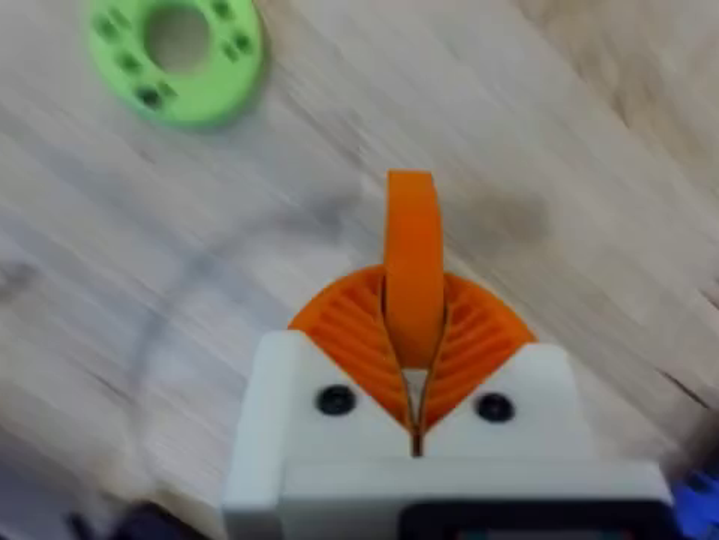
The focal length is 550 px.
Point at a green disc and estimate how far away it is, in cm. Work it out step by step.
Position in the image: (193, 98)
Edge pixels: (96, 63), (261, 63)
Apparent size = 261 − 96 = 165 px
Physical size ≈ 8.6 cm
Distance from the camera = focal length × physical size / apparent size = 550 × 8.6 / 165 = 28.7 cm
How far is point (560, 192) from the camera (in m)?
0.369
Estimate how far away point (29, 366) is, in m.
0.327
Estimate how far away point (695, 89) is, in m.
0.377
